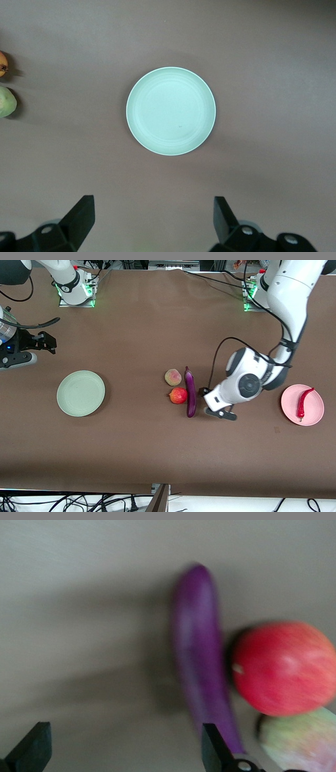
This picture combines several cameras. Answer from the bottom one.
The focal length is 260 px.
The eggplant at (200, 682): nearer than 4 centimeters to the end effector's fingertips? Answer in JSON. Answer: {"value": false}
